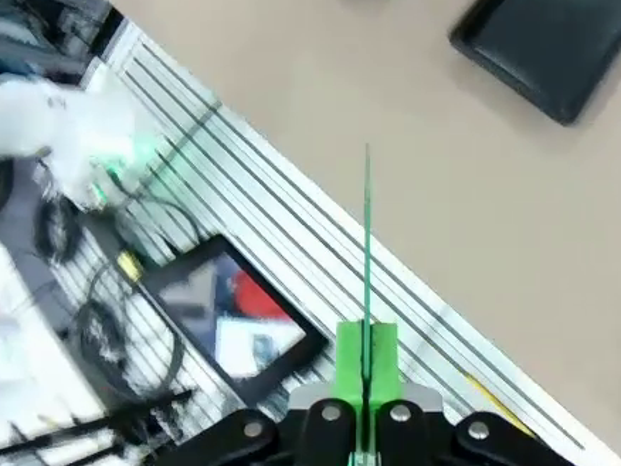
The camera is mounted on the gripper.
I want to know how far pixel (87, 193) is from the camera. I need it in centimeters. 81.1 cm from the camera.
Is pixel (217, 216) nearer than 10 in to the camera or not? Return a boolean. false
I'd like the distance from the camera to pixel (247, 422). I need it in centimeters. The depth is 10.4 cm.
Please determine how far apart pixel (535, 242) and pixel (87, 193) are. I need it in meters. Around 0.704 m.
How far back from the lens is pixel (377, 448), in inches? I'd say 3.8 in.
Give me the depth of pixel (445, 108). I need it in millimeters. That's 464 mm.
